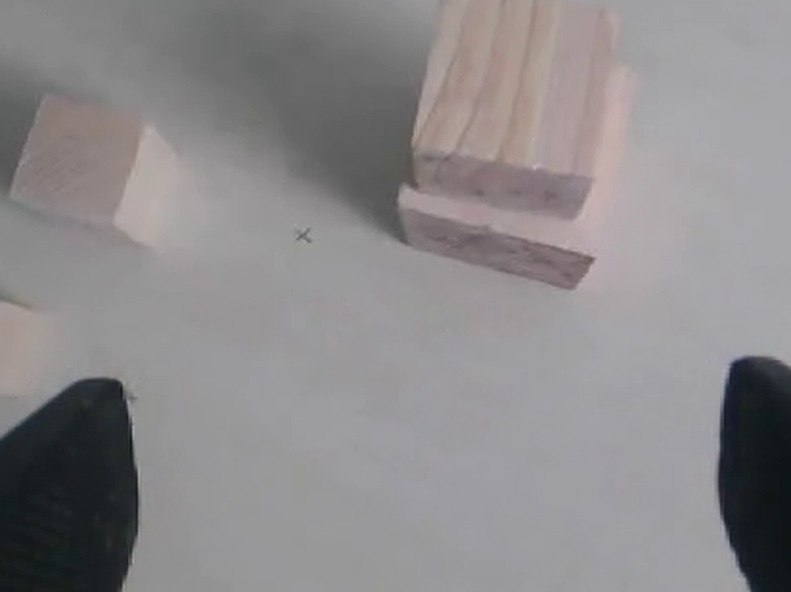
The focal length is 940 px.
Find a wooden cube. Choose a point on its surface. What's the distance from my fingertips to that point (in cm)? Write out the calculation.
Where the fingertips would meet: pixel (423, 442), depth: about 12.0 cm
Wooden cube: pixel (521, 64), depth: about 30.7 cm
Forward = object depth - fingertip depth = 30.7 - 12.0 = 18.7 cm
Right of the fingertips: about 3.4 cm
Down from the fingertips: about -7.0 cm
Distance = sqrt(forward^2 + right^2 + down^2) = sqrt(18.7^2 + 3.4^2 + (-7.0)^2) = 20.3 cm
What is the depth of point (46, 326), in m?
0.435
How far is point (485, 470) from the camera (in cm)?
40.5
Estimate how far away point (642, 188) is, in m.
0.435
